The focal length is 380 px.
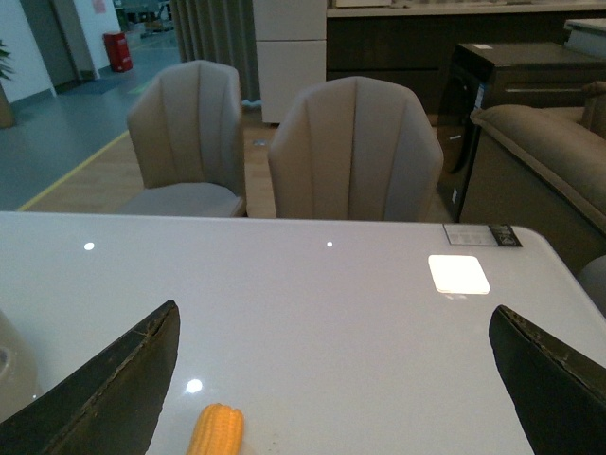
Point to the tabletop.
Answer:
[331,314]

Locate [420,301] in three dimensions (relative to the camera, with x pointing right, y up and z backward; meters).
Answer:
(0.192, -0.114, -0.614)

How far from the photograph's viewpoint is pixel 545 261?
70.2cm

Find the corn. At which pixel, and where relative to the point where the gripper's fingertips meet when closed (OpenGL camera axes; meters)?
[216,431], offset (-0.094, -0.175, -0.270)

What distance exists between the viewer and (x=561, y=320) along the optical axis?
1.892 feet

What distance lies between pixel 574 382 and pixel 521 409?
22 millimetres

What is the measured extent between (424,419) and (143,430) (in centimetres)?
44.0

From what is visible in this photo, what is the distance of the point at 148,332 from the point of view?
8.4 centimetres

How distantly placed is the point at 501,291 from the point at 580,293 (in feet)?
0.435

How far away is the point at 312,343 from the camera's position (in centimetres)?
54.2

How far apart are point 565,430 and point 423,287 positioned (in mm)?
591

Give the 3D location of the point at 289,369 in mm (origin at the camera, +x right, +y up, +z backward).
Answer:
(-19, -183, -503)

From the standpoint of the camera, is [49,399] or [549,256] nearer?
[49,399]

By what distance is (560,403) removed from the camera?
76 millimetres

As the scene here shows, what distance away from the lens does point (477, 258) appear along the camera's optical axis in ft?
2.329

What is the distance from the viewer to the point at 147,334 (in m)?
0.083

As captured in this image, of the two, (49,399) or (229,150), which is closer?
(49,399)

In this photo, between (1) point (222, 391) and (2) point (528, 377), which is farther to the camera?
(1) point (222, 391)

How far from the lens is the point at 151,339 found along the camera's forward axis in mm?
83
